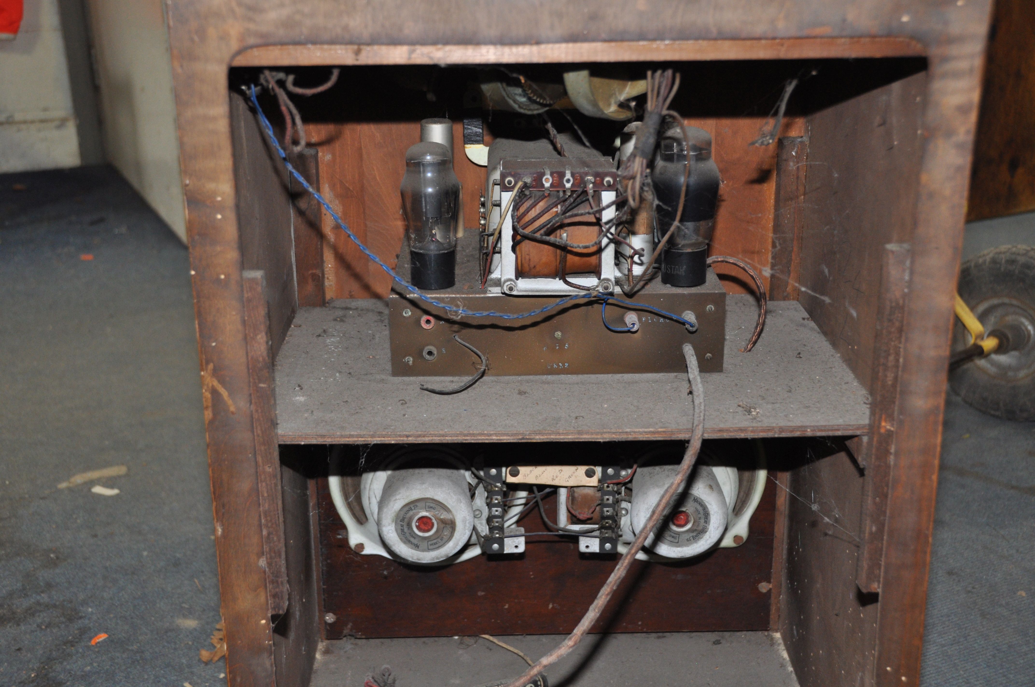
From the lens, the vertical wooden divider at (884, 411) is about 107 centimeters away.
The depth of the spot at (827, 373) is 116 centimeters.
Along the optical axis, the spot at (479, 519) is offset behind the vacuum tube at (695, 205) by 18 centimeters.
